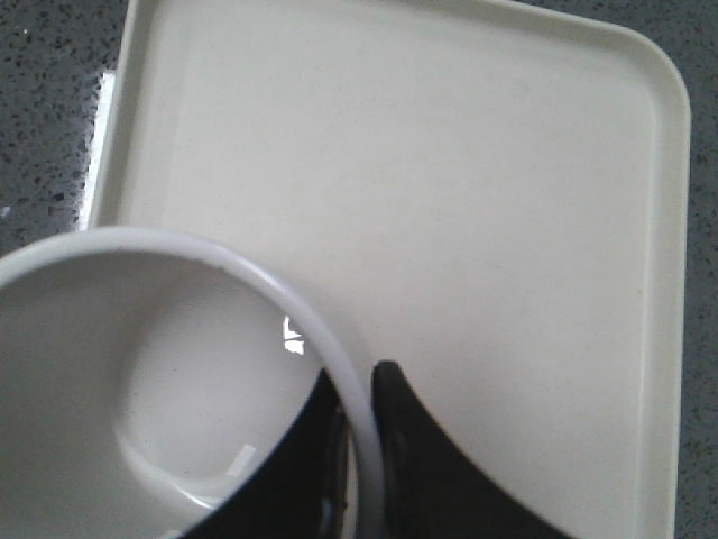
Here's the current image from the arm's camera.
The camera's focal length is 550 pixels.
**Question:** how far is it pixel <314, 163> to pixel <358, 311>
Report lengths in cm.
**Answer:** About 5.8 cm.

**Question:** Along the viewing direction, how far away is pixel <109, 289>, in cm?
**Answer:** About 13.6 cm.

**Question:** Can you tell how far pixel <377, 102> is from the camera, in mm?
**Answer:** About 216 mm.

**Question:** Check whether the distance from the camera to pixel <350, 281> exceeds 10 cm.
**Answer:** Yes.

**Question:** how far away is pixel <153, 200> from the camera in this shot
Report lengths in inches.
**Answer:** About 7.7 in.

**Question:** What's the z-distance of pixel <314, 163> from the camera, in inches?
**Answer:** About 8.2 in.

